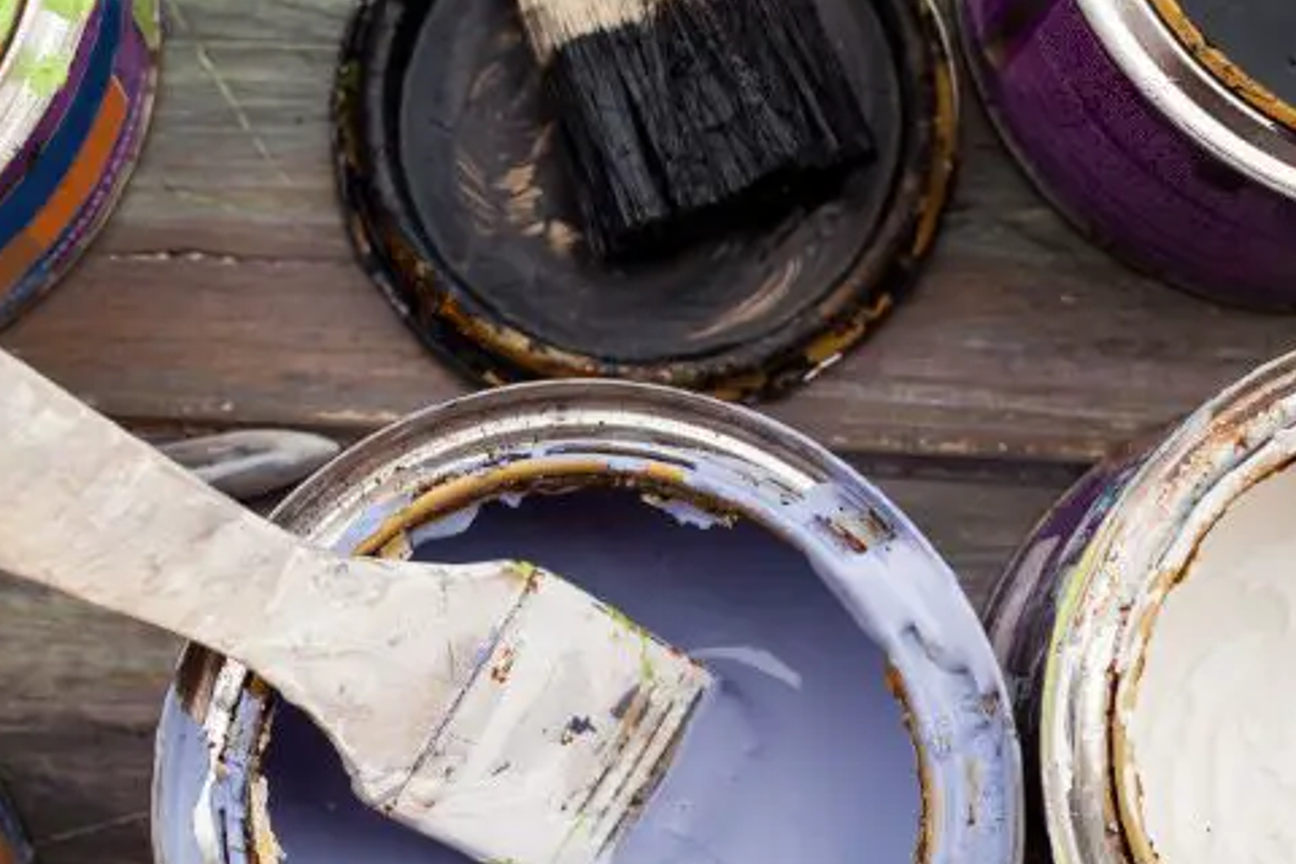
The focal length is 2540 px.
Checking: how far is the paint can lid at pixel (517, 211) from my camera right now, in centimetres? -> 38.1
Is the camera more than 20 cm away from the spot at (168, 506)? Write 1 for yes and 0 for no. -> 1
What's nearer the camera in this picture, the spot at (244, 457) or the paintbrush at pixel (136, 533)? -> paintbrush at pixel (136, 533)
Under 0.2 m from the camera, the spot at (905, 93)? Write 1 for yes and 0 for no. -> 0
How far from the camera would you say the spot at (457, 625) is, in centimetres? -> 30.1
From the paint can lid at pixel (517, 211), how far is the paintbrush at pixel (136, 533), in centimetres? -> 12.3
